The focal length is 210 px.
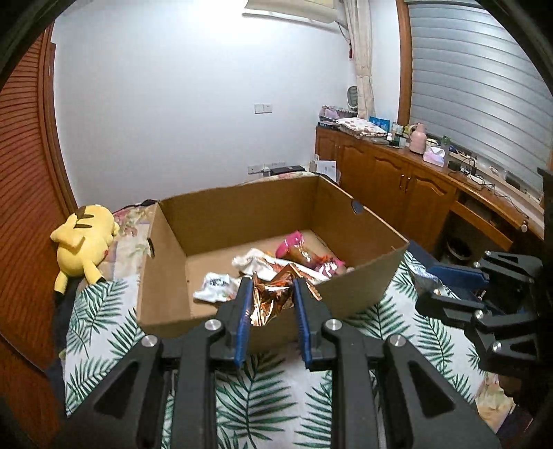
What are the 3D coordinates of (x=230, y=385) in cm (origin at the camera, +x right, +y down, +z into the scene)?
(-5.3, 18.5, 19.8)

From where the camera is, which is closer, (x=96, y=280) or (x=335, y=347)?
(x=335, y=347)

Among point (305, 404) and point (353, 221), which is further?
point (353, 221)

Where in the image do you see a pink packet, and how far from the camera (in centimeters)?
[299,250], 36.2 centimeters

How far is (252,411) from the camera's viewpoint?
0.172 meters

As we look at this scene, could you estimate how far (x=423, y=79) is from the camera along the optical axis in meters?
1.117

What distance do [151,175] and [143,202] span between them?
2.279ft

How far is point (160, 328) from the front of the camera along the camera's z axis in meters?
0.143

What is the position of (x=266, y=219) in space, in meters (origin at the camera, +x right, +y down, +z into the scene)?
(-0.016, -0.020, 0.407)

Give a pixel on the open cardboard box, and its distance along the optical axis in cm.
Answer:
[346,297], 22.7 cm

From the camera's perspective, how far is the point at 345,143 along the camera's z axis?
5.641 ft

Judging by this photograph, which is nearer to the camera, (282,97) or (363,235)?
(363,235)

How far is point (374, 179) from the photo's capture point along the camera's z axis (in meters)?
1.532

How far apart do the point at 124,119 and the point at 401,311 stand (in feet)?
6.637

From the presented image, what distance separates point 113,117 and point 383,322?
80.76 inches

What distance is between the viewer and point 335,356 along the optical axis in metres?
0.065

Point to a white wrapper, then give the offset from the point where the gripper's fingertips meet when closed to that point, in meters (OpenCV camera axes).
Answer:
(216, 288), offset (-0.087, 0.054, 0.170)

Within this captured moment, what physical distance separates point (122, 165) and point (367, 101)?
2301 mm

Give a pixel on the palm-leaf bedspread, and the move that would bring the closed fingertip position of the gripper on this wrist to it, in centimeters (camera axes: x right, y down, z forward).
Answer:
[270, 394], offset (-0.6, 15.5, 6.1)

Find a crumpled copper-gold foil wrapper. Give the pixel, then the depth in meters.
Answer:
[271,299], 0.120 meters

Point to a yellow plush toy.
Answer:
(85,242)

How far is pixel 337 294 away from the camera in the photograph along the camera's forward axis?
211mm

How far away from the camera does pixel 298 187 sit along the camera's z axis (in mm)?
397
